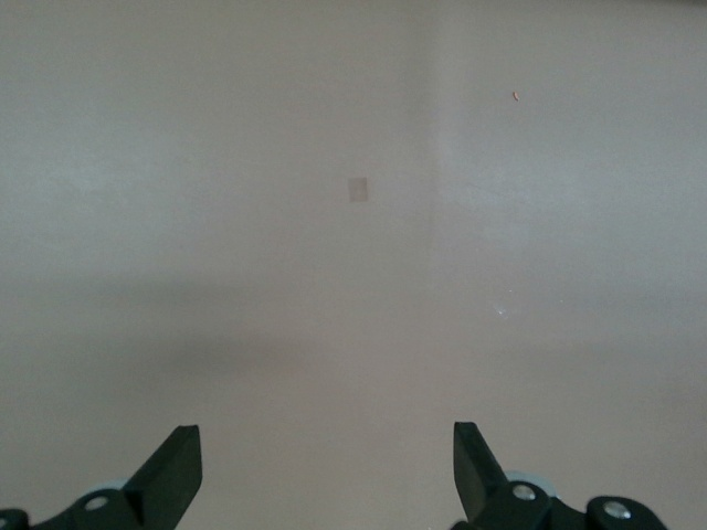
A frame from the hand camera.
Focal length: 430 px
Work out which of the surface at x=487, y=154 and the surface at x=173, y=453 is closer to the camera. surface at x=173, y=453
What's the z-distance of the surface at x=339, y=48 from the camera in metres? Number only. 0.526
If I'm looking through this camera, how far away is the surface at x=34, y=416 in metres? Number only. 0.564
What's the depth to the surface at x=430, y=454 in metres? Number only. 0.584
